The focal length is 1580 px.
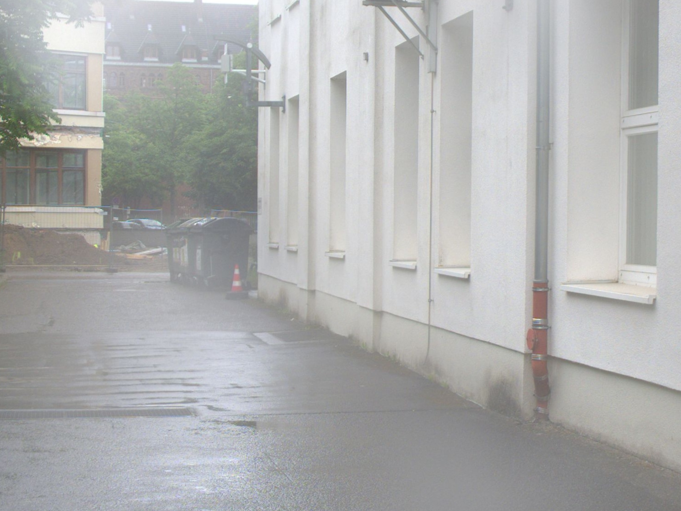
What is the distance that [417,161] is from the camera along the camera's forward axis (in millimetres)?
16655

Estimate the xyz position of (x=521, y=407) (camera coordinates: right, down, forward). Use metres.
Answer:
(1.43, 1.19, 12.43)

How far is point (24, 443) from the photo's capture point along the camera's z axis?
11.2 metres

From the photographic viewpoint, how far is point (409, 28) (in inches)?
642

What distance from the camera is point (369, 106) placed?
18628 mm

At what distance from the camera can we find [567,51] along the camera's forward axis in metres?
11.7

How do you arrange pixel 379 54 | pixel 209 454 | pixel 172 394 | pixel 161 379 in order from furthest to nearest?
pixel 379 54 → pixel 161 379 → pixel 172 394 → pixel 209 454

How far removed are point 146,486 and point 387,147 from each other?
337 inches

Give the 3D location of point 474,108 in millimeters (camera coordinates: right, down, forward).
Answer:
(1240, -1361, 14631)

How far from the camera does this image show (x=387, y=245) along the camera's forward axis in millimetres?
17204

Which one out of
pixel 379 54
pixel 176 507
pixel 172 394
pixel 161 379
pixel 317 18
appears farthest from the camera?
pixel 317 18

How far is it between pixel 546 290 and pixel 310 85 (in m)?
11.9

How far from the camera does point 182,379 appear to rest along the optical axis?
51.4ft

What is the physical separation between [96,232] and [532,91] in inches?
2323

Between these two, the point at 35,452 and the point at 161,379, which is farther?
the point at 161,379

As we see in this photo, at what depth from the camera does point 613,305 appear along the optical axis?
1066 cm

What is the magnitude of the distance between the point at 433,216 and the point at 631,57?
4187 millimetres

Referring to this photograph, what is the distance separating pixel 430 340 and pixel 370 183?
3350 mm

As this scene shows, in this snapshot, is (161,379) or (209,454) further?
(161,379)

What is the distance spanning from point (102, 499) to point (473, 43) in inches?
283

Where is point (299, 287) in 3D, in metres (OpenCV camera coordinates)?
(-0.62, 0.49, 24.31)

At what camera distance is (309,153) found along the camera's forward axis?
2428 cm
